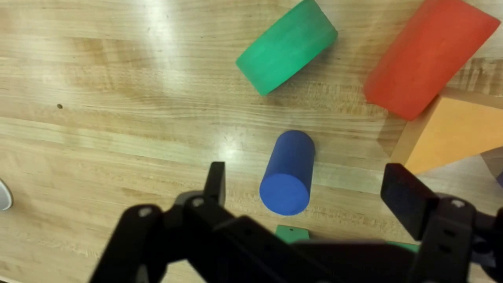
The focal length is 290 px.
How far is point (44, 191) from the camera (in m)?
0.422
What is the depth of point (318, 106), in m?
0.258
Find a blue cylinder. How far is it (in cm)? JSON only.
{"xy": [285, 185], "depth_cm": 21.5}
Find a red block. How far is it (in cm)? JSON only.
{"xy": [448, 30], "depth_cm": 17.6}
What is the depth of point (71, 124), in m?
0.350
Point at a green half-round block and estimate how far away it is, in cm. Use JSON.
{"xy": [301, 34], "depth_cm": 20.3}
